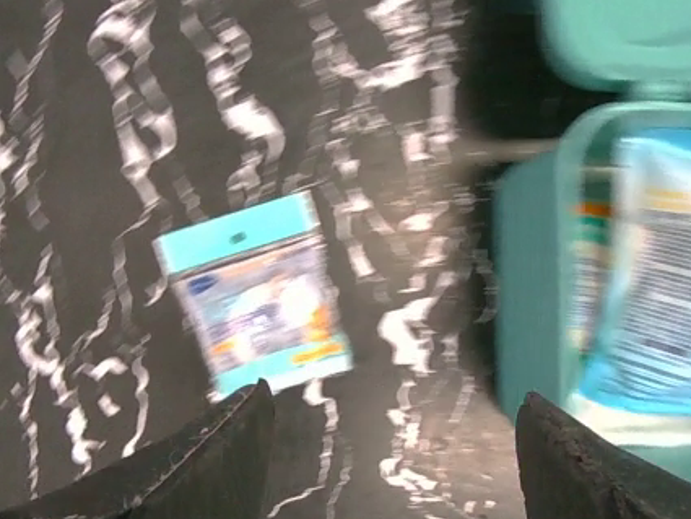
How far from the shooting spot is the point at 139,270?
13.58 inches

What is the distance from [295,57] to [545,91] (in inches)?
5.27

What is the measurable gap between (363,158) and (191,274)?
108 millimetres

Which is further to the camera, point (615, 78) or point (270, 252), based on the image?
point (270, 252)

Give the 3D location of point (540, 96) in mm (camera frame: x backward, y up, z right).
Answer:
(-344, 87, 105)

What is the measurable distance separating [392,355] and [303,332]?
52 millimetres

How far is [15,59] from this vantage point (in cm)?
34.3

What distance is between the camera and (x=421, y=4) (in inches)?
13.49

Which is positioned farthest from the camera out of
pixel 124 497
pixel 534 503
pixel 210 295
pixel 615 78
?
pixel 210 295

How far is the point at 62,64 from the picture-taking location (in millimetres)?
343

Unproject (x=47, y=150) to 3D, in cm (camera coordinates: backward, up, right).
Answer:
(-34.4, 5.5, -15.1)

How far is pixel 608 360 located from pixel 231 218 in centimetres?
20.0

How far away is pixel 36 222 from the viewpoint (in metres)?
0.34

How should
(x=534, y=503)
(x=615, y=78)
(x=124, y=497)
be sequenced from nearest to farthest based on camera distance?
(x=124, y=497) < (x=534, y=503) < (x=615, y=78)

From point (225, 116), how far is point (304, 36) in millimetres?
58

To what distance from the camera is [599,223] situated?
304 mm

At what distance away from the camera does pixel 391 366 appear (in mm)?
347

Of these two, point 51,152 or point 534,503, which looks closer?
point 534,503

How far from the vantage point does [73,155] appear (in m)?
0.34

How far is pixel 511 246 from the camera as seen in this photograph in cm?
30.5

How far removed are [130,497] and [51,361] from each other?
0.968 ft

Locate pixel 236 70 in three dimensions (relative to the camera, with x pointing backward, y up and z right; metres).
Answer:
(-0.343, 0.096, -0.055)

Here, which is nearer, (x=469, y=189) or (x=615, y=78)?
(x=615, y=78)
